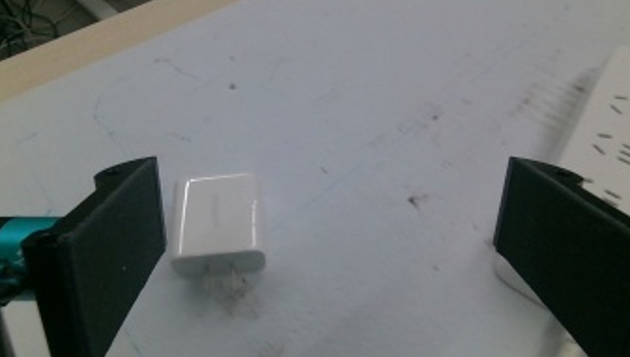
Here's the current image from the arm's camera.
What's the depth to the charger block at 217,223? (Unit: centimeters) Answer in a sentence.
The charger block at 217,223 has a depth from the camera of 20.4 centimeters.

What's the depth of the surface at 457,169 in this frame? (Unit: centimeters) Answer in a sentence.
The surface at 457,169 appears at a camera distance of 27.0 centimeters.

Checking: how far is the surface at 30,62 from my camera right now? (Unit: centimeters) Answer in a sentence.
The distance from the camera to the surface at 30,62 is 32.5 centimeters.

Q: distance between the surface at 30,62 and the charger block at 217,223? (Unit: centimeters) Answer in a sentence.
Taking depth into account, the surface at 30,62 and the charger block at 217,223 are 25.4 centimeters apart.

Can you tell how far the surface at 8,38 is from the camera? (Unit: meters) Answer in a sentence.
The range from the camera to the surface at 8,38 is 1.212 meters.

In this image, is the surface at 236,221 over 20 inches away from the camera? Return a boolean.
false

